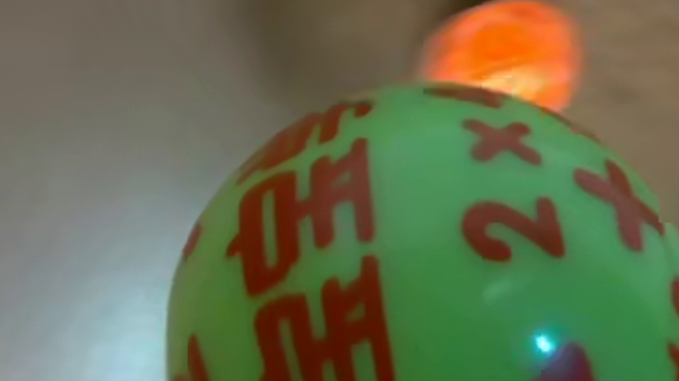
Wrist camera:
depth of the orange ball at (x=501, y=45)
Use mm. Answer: 226 millimetres
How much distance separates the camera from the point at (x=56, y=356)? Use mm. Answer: 248 millimetres
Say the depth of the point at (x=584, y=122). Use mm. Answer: 264 millimetres
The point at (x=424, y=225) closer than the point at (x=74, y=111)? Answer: yes
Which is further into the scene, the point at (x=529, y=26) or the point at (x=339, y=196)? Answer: the point at (x=529, y=26)
